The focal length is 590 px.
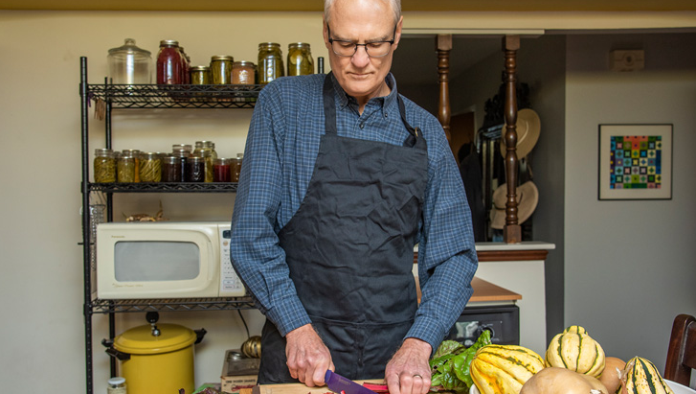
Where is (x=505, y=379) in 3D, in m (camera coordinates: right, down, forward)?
(0.21, 0.24, 0.81)

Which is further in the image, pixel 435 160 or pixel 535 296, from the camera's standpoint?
pixel 535 296

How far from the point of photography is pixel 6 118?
2.90 metres

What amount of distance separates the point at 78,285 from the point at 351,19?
2383 millimetres

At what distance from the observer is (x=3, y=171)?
9.55ft

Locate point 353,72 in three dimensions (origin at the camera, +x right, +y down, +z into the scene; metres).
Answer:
(0.01, -0.26, 1.26)

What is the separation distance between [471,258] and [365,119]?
405mm

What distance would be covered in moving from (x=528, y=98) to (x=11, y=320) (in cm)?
407

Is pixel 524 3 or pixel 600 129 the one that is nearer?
pixel 524 3

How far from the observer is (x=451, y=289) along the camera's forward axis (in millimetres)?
1300

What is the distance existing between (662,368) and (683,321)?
387cm

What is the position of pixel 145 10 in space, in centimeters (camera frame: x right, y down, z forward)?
(-102, -94, 295)

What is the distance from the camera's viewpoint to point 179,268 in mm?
2568

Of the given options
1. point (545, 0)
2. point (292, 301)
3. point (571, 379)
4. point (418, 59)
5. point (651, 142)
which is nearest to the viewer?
point (571, 379)

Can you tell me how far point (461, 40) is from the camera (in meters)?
5.35

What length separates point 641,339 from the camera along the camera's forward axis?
14.1 ft

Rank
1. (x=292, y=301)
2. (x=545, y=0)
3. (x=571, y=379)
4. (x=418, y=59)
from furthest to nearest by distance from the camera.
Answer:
(x=418, y=59) → (x=545, y=0) → (x=292, y=301) → (x=571, y=379)

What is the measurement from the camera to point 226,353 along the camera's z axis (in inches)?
114

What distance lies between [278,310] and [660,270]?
12.8ft

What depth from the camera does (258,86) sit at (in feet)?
8.52

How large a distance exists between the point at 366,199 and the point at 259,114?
0.31m

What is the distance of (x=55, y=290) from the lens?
2969 millimetres
